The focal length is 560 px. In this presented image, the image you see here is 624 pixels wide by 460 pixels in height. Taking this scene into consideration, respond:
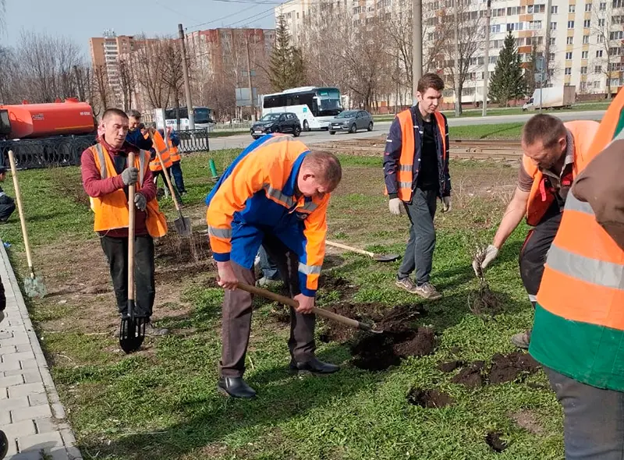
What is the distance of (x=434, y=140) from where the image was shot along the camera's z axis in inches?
200

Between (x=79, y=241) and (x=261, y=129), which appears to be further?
(x=261, y=129)

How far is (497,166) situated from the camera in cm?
1386

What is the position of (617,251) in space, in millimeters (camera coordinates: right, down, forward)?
(811, 57, 1482)

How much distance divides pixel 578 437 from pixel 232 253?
2304 mm

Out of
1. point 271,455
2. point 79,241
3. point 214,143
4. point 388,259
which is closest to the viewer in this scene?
point 271,455

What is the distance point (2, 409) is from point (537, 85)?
5801 centimetres

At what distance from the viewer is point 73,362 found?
14.1ft

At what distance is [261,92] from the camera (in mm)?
72250

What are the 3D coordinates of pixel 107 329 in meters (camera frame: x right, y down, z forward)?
(-1.82, 0.88, 4.96)

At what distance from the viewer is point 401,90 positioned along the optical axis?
6619 cm

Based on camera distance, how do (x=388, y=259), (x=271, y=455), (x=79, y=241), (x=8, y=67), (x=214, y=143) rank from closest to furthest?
(x=271, y=455) → (x=388, y=259) → (x=79, y=241) → (x=214, y=143) → (x=8, y=67)

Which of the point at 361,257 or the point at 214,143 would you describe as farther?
the point at 214,143

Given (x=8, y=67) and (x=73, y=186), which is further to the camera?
(x=8, y=67)

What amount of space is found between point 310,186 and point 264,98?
139 feet

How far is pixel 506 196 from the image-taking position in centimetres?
927

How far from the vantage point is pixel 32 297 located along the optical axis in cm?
585

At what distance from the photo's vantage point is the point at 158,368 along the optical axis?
13.4ft

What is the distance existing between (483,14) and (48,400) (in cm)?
7404

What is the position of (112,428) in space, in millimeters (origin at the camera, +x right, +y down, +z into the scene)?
(-1184, 1179, 3314)

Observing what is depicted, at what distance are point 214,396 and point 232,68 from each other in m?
71.2

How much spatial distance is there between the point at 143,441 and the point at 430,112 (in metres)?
3.49

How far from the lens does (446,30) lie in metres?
50.5
